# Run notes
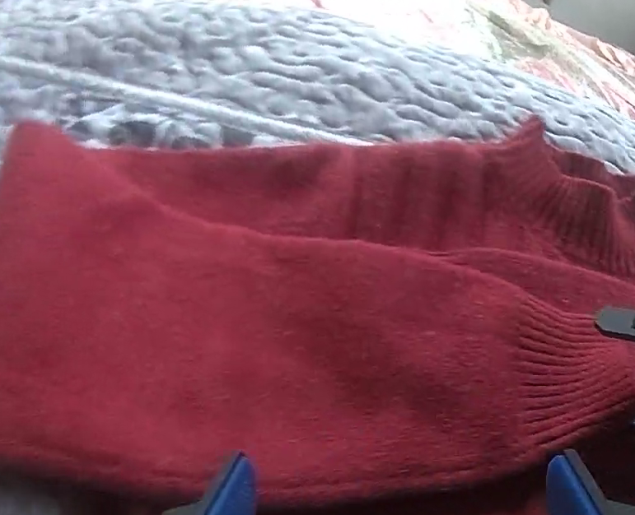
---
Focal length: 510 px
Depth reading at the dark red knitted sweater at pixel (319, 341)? 8.2in
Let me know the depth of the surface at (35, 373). 6.9in
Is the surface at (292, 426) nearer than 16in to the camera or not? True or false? true
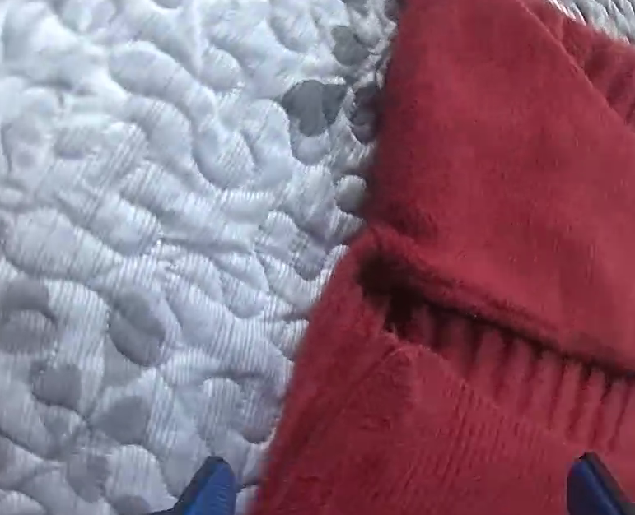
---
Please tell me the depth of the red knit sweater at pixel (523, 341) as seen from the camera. 9.0in
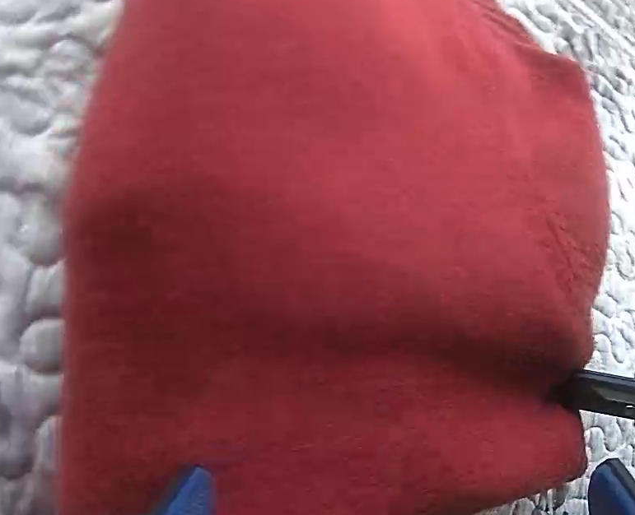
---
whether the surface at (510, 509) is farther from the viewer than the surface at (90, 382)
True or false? true
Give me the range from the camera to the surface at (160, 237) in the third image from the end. 9.0in
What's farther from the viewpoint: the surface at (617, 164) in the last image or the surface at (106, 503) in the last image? the surface at (617, 164) in the last image
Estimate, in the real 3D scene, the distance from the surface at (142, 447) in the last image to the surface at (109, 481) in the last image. 0.6in
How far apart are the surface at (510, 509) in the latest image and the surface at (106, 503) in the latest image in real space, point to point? 8.1in
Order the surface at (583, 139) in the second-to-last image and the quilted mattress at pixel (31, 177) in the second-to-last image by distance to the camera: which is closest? the quilted mattress at pixel (31, 177) in the second-to-last image
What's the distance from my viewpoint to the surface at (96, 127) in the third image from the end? 11.2in
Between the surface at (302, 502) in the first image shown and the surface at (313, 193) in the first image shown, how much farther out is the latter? 3.9in
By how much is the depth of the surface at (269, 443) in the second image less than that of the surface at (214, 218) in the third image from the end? 3.3in
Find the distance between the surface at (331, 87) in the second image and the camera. 7.8in
